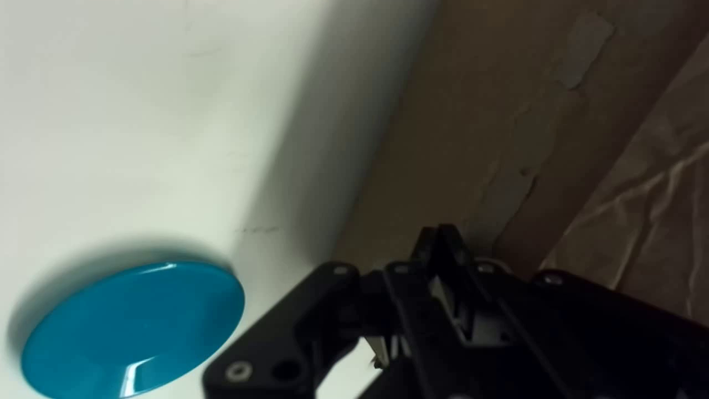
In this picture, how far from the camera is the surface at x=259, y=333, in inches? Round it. 4 in.
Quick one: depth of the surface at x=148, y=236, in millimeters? 191 mm.
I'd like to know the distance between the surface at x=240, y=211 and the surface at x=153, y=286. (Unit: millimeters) 55 mm.
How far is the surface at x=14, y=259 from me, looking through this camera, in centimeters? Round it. 17 cm.
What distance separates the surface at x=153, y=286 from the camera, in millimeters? 199 mm.
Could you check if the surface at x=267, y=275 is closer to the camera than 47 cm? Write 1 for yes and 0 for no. 1
